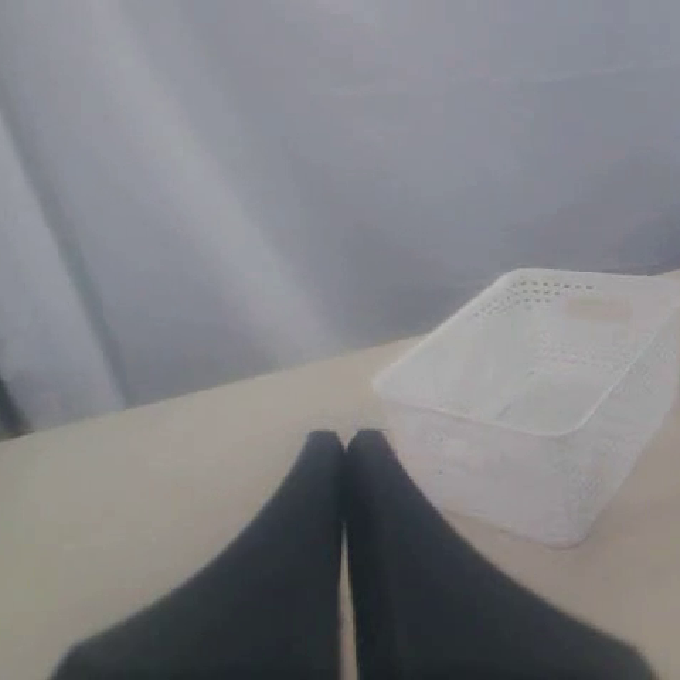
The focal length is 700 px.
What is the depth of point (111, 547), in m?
0.51
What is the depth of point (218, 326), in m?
0.95
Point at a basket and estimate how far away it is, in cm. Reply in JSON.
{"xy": [524, 410], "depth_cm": 56.2}
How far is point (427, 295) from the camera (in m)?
0.99
